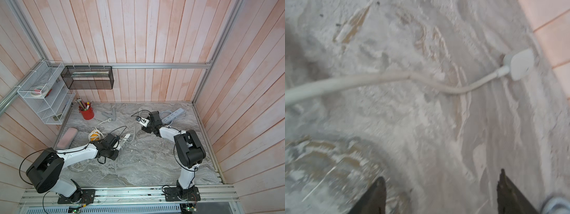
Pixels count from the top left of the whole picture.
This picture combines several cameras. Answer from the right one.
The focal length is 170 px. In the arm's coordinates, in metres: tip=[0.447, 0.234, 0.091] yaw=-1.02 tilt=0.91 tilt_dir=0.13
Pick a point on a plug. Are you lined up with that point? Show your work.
Plug: pixel (520, 64)
Where the gripper would land if lowered straight down: (405, 174)
Offset right in the picture ≈ 0.150 m
Offset up in the picture ≈ 0.130 m
Picture right, in the arm's axes = (cos(yaw), sin(yaw)) = (cos(-1.02), sin(-1.02)) = (0.523, -0.852)
Picture up, in the arm's axes = (-sin(yaw), cos(yaw)) = (0.852, 0.523)
Move = offset right * picture right + offset up * picture up = 0.150 * (0.523, -0.852) + 0.130 * (0.852, 0.523) = (0.189, -0.060) m
New position = tip + move = (0.447, 0.234) + (0.189, -0.060) = (0.636, 0.174) m
Distance to move = sqrt(0.189^2 + (-0.060)^2) = 0.198 m
Lined up (within 0.02 m)? 0.198 >= 0.02, so no
